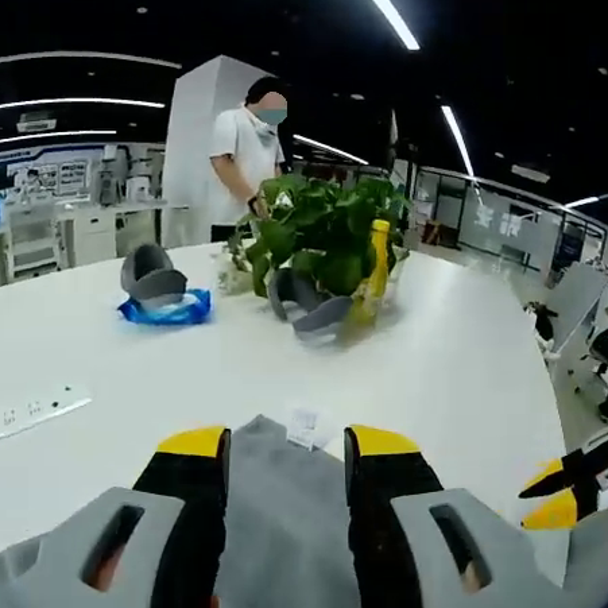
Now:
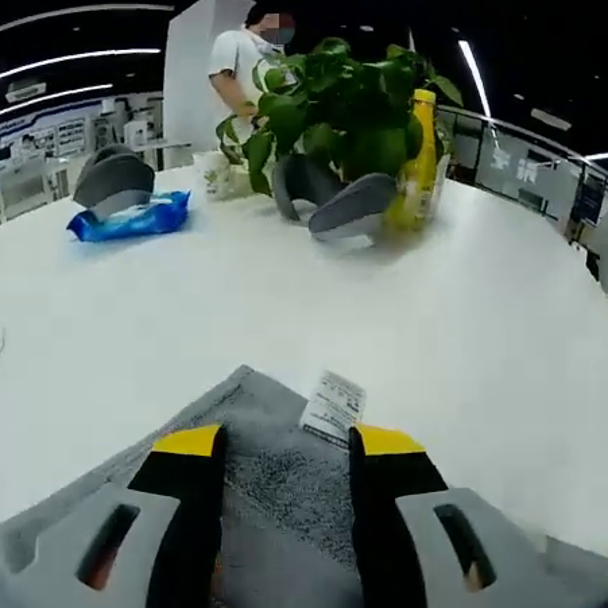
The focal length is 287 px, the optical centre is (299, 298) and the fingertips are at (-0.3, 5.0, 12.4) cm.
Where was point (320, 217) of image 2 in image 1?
[300, 324]
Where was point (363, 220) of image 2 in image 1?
[329, 326]
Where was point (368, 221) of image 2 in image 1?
[333, 326]
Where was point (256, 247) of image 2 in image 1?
[259, 340]
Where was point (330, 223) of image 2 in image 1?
[308, 327]
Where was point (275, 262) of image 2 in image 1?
[272, 352]
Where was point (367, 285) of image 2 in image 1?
[336, 367]
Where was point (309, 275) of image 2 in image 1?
[294, 362]
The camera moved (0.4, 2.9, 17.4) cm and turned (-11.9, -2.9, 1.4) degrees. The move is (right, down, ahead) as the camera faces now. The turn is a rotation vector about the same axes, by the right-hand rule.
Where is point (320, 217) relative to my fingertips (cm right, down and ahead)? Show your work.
In image 1: (300, 324)
Lens distortion: small
Corrected for the turn = (300, 324) rotated by (11.9, 2.9, -1.4) degrees = (315, 264)
Parallax in y = 264 - 217 = 47 px
Pixels from centre = 264 - 298 = -34 px
Depth = (focal length · move down - pixels from centre · move ahead) / parallax = (287 · 2.9 - (-34) · 17.4) / 47 = (832.3 - (-591.6)) / 47 = 1423.9 / 47 = 30.3 cm
Right of the camera ≈ 2.3 cm
Down from the camera ≈ -8.8 cm
From the fingertips = (right, down, depth) - fingertips = (2.3, -8.8, 30.3) - (-0.3, 5.0, 12.4) = (2.6, -13.8, 17.9) cm
Between the fingers? no
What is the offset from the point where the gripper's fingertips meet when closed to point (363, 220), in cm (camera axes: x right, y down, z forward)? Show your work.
In image 1: (329, 326)
Lens distortion: too large to triangulate
Depth ≈ 29.8 cm
Right of the camera ≈ 7.0 cm
Down from the camera ≈ -8.5 cm
From the fingertips = (right, down, depth) - fingertips = (7.0, -8.5, 29.8) - (-0.3, 5.0, 12.4) = (7.3, -13.5, 17.4) cm
Between the fingers? no
